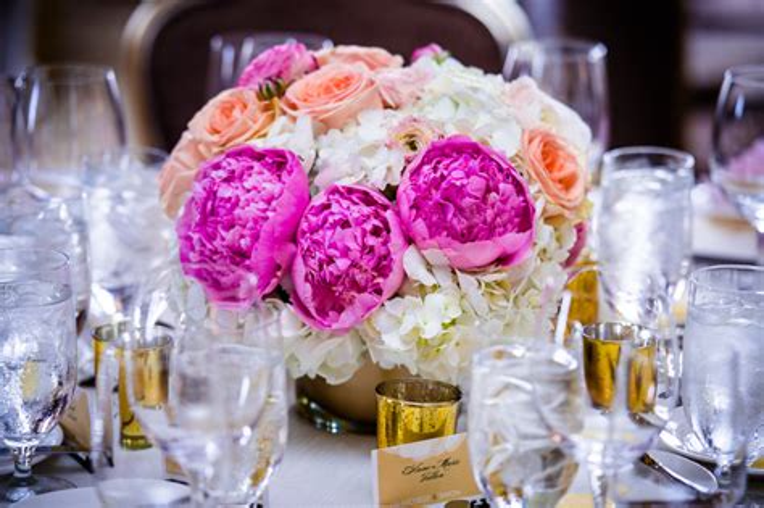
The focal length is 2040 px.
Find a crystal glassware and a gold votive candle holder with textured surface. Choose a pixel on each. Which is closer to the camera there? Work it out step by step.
Crystal glassware: pixel (124, 224), depth ≈ 172.1 cm
Gold votive candle holder with textured surface: pixel (415, 410), depth ≈ 138.9 cm
Comparison: 138.9 < 172.1
Closer to the camera: gold votive candle holder with textured surface
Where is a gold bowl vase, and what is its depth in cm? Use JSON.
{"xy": [344, 400], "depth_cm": 149.8}
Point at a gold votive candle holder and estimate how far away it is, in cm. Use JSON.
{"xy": [139, 373], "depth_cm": 128.0}
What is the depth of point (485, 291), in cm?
143.3
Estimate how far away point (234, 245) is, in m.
1.426
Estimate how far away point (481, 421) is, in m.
1.253
